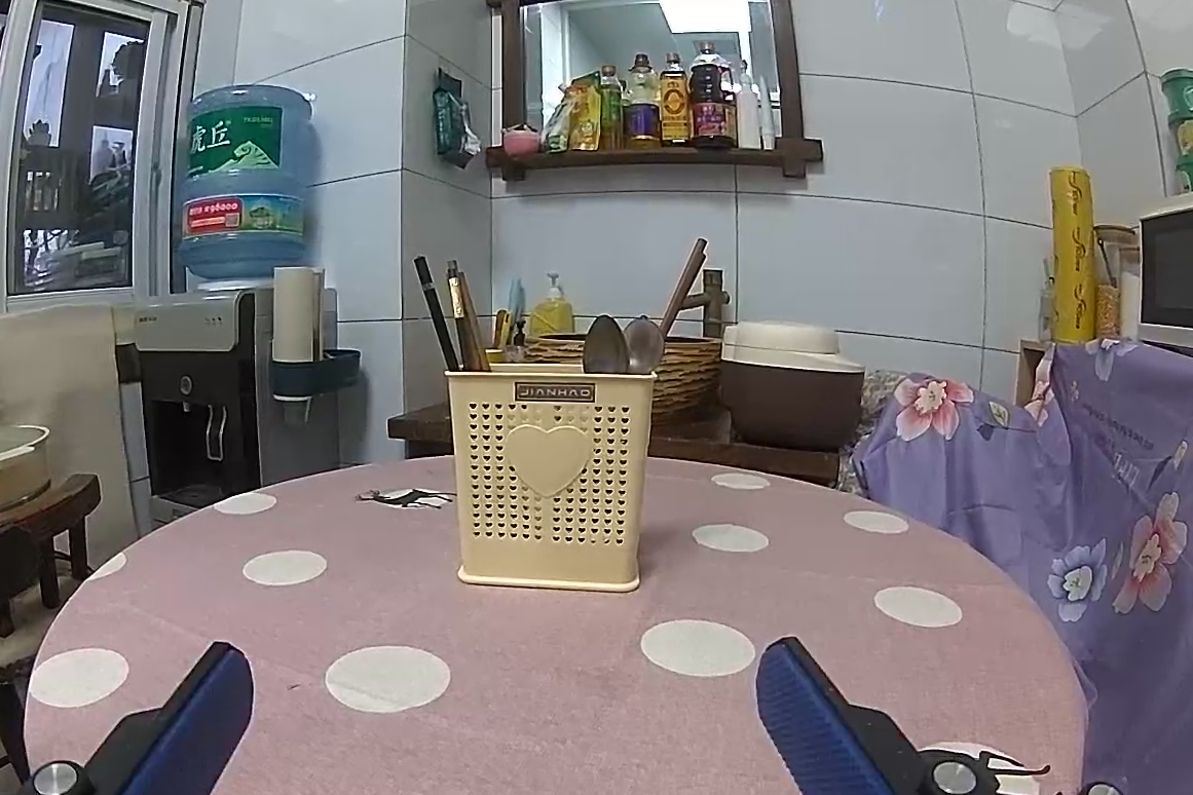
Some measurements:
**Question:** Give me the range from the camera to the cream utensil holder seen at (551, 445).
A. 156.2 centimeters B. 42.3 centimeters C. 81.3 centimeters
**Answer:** B. 42.3 centimeters

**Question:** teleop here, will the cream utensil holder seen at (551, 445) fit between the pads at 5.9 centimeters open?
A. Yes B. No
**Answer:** B. No

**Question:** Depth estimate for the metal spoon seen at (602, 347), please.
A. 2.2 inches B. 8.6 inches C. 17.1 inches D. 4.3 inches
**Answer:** C. 17.1 inches

